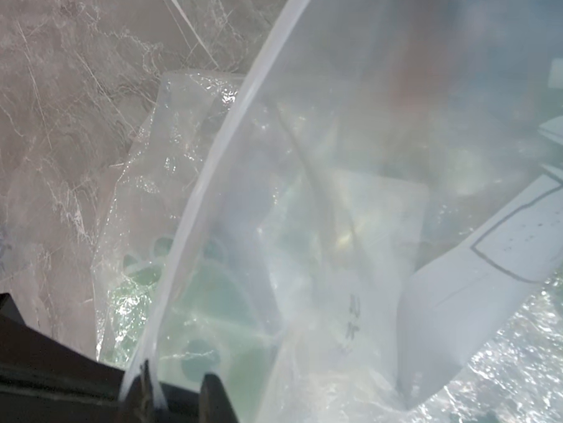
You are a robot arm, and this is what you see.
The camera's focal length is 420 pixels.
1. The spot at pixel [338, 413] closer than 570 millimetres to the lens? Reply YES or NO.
YES
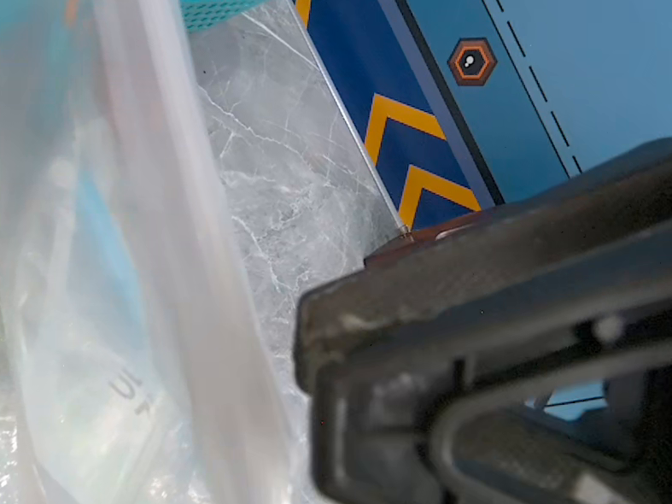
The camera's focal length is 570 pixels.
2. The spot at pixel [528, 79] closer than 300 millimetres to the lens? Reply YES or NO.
NO
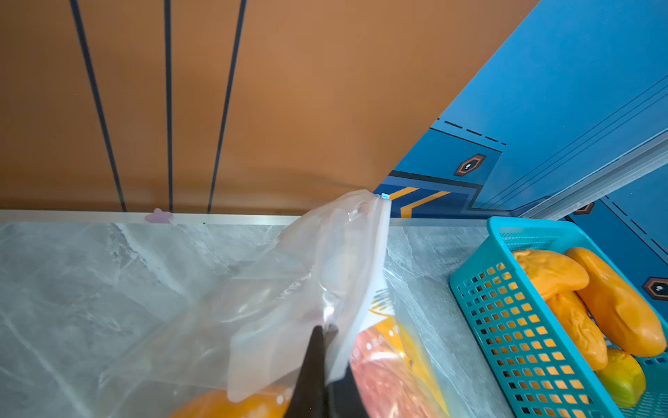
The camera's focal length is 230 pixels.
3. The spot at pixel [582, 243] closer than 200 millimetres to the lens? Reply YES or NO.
NO
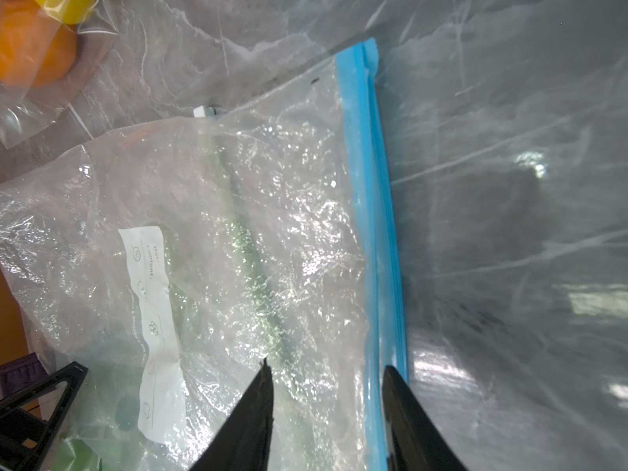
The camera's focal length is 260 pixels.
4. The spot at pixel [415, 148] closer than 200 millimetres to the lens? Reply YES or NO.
YES
